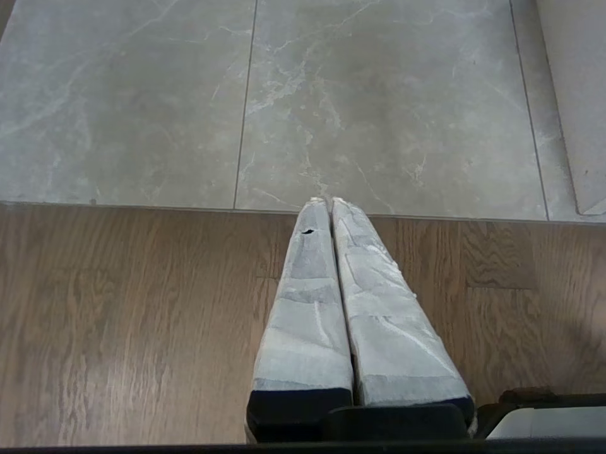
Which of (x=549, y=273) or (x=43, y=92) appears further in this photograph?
(x=43, y=92)

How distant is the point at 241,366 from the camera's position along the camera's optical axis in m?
0.707

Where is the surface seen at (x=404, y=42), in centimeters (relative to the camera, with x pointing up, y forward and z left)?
(43.3, 96.9, -23.7)

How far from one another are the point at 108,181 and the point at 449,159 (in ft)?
2.310

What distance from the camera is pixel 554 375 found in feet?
2.327

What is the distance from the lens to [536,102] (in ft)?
2.973

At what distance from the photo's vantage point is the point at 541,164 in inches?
33.49

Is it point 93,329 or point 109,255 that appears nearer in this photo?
point 93,329

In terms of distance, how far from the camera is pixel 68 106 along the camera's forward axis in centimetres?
89.9

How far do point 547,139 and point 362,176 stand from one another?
1.326 feet

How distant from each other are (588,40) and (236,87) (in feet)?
2.339

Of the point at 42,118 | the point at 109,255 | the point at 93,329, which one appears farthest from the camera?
the point at 42,118

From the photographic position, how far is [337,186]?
2.733ft

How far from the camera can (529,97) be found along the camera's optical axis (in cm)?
91.0

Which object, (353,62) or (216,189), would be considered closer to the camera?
(216,189)

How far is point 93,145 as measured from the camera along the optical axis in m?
0.863

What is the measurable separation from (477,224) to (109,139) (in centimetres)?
78.1

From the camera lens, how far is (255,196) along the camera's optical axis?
2.706ft

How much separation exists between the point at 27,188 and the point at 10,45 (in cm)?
40.7

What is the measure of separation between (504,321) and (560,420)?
30.9 centimetres

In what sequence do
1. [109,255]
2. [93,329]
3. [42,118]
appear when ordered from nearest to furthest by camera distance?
[93,329] → [109,255] → [42,118]

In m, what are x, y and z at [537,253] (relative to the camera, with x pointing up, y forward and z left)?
(-0.050, 0.785, -0.444)

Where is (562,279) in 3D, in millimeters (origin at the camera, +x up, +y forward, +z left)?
(-98, 767, -480)
